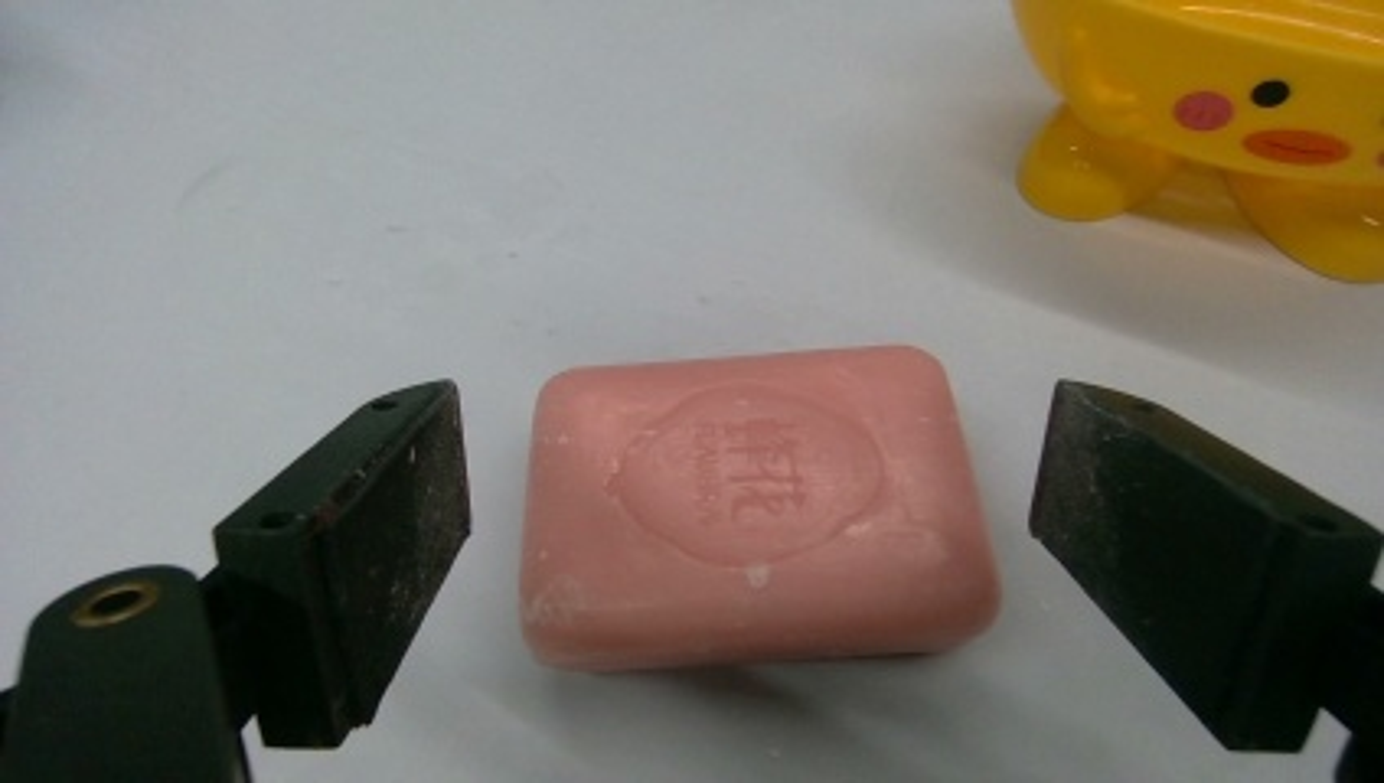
need width of the pink soap bar at <755, 497> -> 5.2 cm
So how long's the pink soap bar at <755, 497>? -> 7.5 cm
Is the dish at <1209, 112> nearer to the camera than the pink soap bar at <755, 497>, or the other way round? -> the pink soap bar
